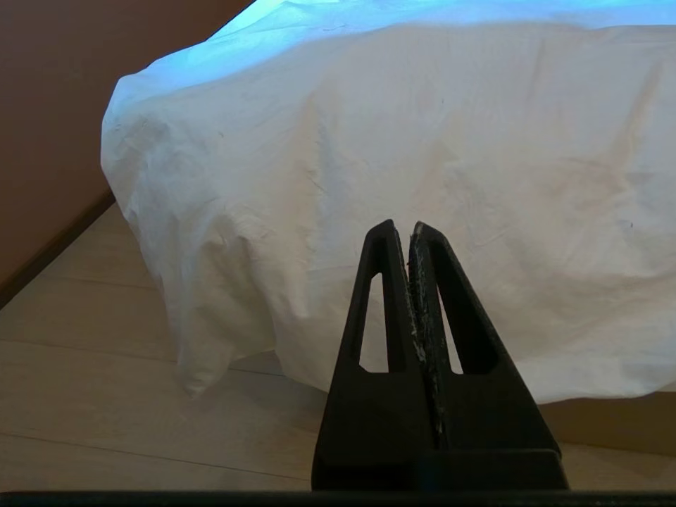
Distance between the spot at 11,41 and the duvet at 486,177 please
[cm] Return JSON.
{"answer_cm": 112.8}
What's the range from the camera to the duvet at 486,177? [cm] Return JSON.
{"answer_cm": 39.8}
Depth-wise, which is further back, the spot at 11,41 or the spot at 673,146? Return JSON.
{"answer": "spot at 11,41"}
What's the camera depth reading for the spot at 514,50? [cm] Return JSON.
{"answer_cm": 47.6}
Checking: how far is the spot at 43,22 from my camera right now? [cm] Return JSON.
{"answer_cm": 111.2}
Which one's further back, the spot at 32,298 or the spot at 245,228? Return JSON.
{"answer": "spot at 32,298"}
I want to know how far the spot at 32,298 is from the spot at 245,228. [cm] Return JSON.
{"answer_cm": 92.5}
